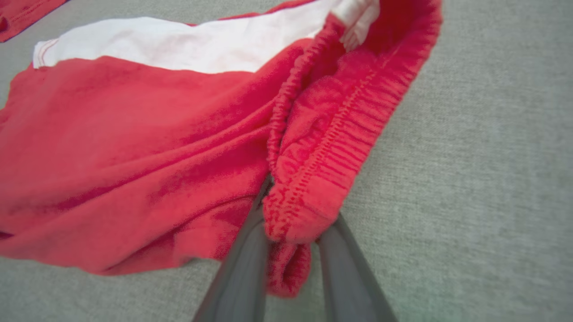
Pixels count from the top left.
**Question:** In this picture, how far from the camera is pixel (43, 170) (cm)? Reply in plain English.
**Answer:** In camera coordinates, pixel (43, 170) has a depth of 11.3 cm.

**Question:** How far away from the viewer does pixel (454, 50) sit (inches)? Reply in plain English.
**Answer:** From where the picture was taken, pixel (454, 50) is about 4.7 in away.

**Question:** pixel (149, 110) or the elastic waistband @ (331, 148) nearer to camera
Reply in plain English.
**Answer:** When pixel (149, 110) and the elastic waistband @ (331, 148) are compared by distance to the camera, the closer is the elastic waistband @ (331, 148).

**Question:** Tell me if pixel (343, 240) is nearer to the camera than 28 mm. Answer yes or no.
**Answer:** No

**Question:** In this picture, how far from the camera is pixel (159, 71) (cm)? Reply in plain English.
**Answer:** From where the picture was taken, pixel (159, 71) is about 12.9 cm away.

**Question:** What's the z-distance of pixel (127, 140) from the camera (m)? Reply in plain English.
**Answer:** Looking through the camera, pixel (127, 140) is about 0.107 m away.

